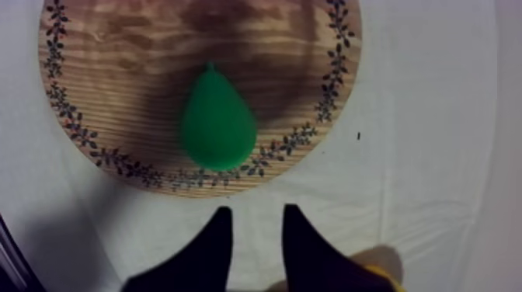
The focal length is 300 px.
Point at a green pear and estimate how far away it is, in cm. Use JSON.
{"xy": [217, 128], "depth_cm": 21.8}
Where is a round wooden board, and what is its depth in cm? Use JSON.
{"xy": [77, 132], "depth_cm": 23.7}
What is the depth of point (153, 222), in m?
0.291
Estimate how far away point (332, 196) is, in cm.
32.4
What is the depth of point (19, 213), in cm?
25.4
